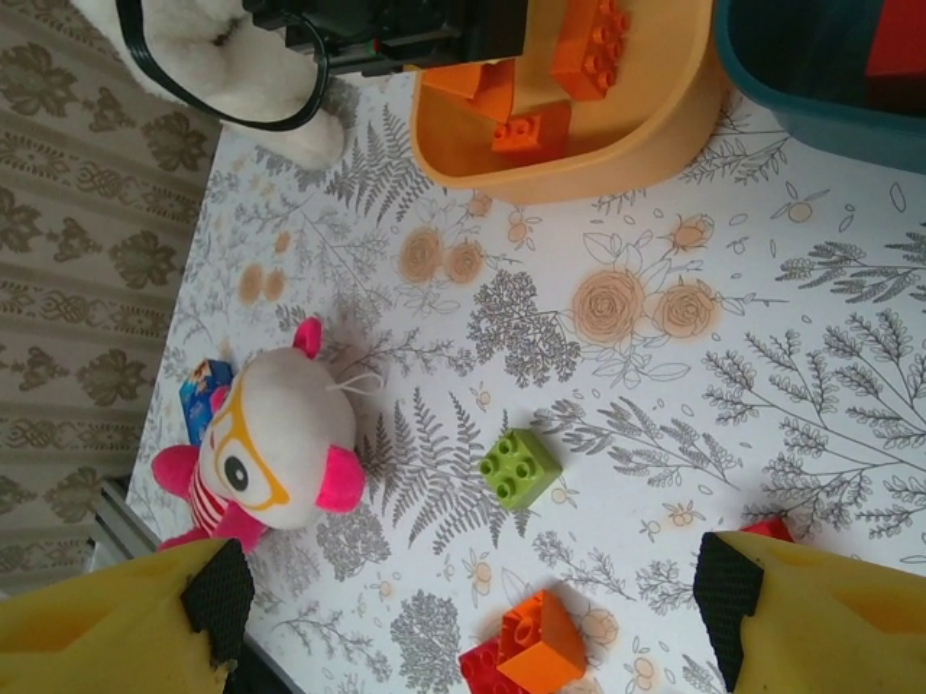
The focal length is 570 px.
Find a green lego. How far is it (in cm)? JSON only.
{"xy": [518, 467], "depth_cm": 29.4}
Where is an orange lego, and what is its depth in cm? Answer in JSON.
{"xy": [536, 658], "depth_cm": 26.4}
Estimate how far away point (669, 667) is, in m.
0.254
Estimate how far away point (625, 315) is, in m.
0.294
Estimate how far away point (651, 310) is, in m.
0.285
